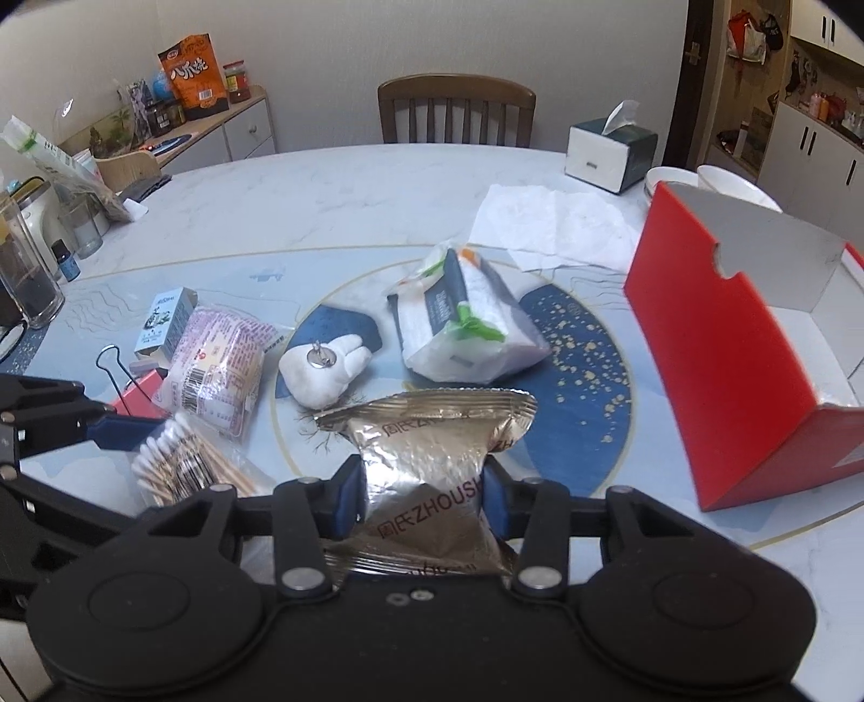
### Can u tell how long the white plush charm seen at x=316, y=371 is
I need it in millimeters. Number only.
58

### Next, the distance between the silver packet seen at x=424, y=444 and the white plush charm seen at x=316, y=371. I need it in millimeters. Number only.
121

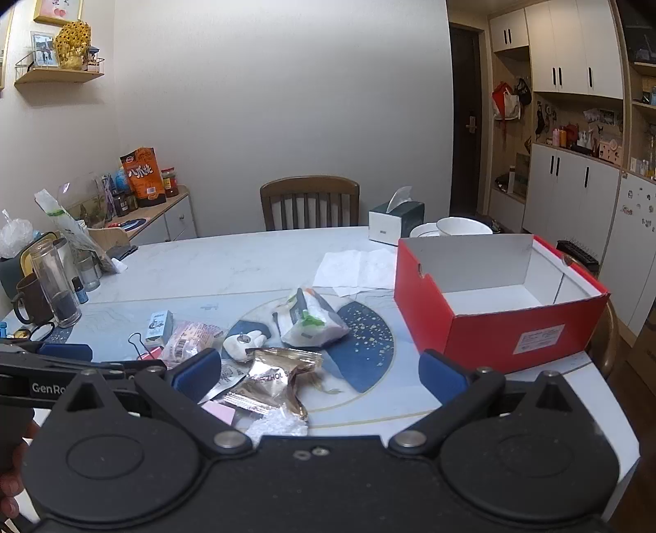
### Next, the distance between the tissue box seen at x=390, y=226 and the foil packet seen at x=267, y=387. I need it in millimeters. Number only.
487

